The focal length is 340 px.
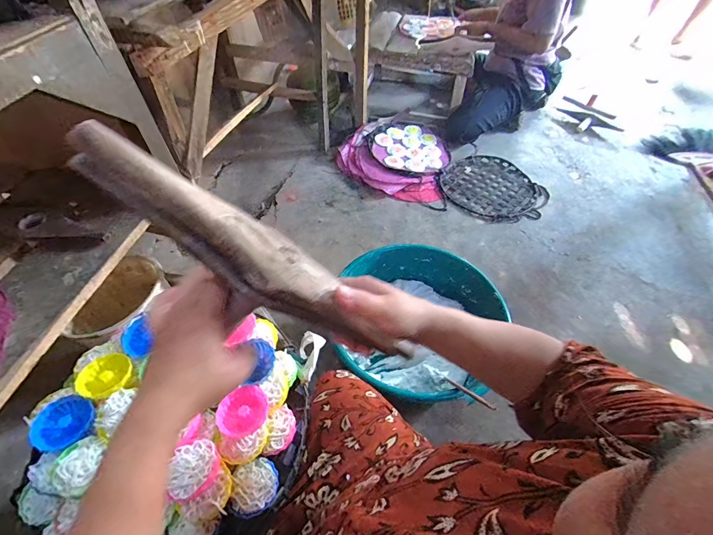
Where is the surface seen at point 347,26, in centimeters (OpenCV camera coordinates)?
(-3.8, -100.7, 142.7)

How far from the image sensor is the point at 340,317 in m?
0.299

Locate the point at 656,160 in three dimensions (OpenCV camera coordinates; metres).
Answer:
(1.219, -0.436, 1.385)

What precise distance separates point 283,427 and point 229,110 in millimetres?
1456

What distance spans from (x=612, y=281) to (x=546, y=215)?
32.5 centimetres

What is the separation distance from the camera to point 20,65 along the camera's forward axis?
1.206 ft

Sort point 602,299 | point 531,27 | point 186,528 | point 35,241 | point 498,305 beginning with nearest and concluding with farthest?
point 186,528, point 35,241, point 498,305, point 602,299, point 531,27

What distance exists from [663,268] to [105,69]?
1.491 metres

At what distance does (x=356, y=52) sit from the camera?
130.6 cm

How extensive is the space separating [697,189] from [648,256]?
338mm

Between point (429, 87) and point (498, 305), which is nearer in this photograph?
point (498, 305)

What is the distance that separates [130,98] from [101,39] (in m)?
0.077

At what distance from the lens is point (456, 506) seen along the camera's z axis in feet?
0.914

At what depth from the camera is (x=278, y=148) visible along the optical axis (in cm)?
158.0

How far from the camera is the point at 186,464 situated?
0.365 m

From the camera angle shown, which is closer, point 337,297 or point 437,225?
point 337,297

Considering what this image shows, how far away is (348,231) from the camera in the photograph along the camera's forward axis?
124.1 centimetres

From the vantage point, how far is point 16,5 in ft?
1.271

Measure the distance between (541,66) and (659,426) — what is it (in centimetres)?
162.3

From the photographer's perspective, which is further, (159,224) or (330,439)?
(330,439)

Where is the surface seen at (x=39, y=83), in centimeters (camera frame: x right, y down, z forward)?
(-35.8, -20.8, 38.5)

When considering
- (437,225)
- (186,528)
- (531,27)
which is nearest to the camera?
(186,528)

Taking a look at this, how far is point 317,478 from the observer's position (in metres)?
0.566
